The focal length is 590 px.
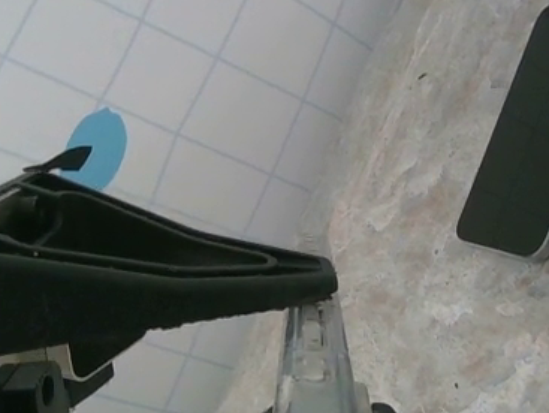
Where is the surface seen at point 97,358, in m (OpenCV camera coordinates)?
(-0.059, 0.051, 0.199)

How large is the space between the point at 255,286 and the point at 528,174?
0.225 meters

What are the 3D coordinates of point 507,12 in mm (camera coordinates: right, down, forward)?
(155, -129, 382)

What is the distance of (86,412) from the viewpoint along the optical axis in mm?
590

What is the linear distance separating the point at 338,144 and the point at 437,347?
0.271 metres

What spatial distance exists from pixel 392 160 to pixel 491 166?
4.98 inches

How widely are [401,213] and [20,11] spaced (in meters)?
0.376

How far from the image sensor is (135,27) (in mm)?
558

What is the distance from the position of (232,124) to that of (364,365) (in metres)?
0.307

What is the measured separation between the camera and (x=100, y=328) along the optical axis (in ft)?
0.336

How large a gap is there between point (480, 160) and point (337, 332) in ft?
0.884

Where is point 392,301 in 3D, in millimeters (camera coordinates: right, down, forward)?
(76, 61, 371)

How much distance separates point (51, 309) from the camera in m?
0.099

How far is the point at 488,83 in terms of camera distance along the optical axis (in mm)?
369

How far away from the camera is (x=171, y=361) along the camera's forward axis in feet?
1.999

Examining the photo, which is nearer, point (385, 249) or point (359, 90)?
point (385, 249)

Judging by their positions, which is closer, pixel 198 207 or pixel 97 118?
pixel 97 118

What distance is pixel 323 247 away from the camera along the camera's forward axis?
0.478 meters

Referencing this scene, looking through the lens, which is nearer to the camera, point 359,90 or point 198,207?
point 359,90

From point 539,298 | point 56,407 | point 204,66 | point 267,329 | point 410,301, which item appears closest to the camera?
point 56,407

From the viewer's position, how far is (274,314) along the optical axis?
0.533 metres

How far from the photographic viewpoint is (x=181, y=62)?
0.575 m

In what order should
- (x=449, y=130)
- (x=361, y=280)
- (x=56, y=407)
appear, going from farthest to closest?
(x=361, y=280)
(x=449, y=130)
(x=56, y=407)
